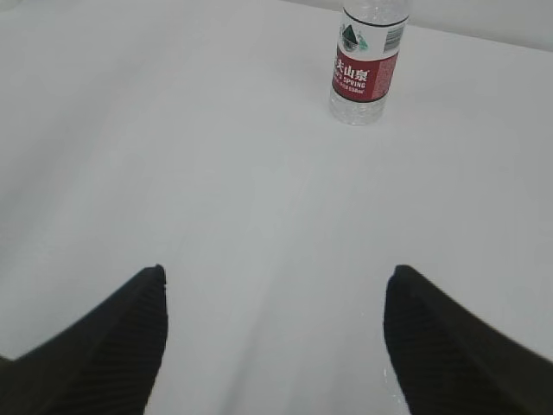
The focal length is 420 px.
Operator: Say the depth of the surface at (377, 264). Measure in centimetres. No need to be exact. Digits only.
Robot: 37
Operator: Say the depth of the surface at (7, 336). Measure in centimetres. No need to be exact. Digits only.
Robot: 33
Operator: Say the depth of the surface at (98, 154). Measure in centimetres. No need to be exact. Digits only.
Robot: 45
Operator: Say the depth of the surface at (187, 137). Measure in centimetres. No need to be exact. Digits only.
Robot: 47
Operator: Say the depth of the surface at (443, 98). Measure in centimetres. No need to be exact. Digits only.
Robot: 51
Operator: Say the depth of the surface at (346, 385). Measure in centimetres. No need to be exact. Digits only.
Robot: 31
